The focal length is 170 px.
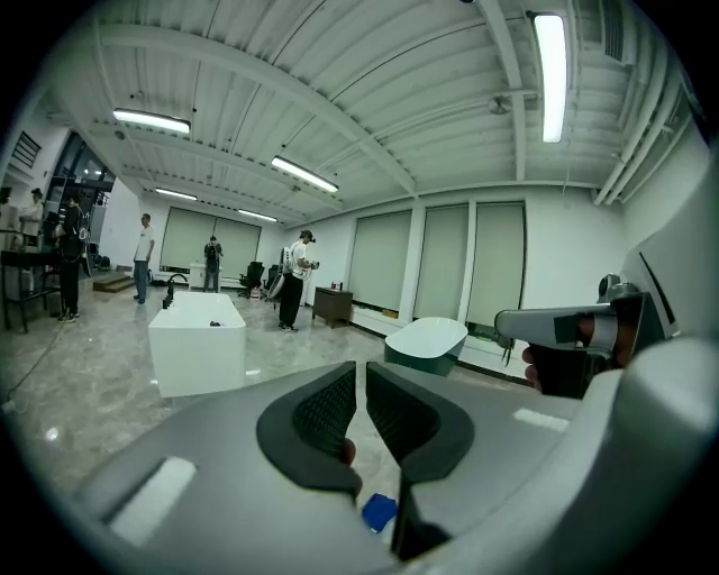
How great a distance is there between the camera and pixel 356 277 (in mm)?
3890

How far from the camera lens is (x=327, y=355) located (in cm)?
211.1

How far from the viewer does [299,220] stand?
504.3 centimetres

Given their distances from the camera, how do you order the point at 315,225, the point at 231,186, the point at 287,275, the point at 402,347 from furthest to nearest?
the point at 315,225 → the point at 231,186 → the point at 287,275 → the point at 402,347

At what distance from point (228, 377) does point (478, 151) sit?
354.8 cm

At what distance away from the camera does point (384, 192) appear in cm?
310.3

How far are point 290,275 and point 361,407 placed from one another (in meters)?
2.193

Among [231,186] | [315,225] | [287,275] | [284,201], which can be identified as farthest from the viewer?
[315,225]

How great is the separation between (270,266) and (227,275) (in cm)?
153.4

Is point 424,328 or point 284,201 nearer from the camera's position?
point 424,328

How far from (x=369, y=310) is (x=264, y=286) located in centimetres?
358.9

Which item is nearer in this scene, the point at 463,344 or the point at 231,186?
the point at 463,344

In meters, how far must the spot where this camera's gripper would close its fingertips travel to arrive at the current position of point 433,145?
2.572

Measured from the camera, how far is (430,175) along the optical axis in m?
2.358

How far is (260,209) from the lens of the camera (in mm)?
4237

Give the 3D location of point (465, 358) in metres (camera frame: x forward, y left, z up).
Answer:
(2.088, -1.480, -1.090)

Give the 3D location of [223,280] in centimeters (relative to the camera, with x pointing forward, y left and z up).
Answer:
(484.0, 476.4, 9.5)

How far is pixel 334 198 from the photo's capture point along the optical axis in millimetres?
3683

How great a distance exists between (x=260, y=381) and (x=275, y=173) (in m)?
3.293

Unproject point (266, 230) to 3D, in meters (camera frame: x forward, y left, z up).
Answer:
(5.216, 3.267, 1.792)

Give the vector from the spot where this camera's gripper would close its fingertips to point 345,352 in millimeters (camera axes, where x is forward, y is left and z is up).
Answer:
(2190, 248, -932)

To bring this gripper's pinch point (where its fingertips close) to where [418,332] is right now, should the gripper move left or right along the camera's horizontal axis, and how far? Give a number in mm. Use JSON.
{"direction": "right", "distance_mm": 711}

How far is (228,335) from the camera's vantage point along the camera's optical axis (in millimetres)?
1050

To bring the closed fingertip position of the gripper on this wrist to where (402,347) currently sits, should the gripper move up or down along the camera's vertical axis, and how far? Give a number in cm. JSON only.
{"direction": "down", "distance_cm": 64.4}

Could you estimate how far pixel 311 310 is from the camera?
14.952ft

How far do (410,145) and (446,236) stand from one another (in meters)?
1.526
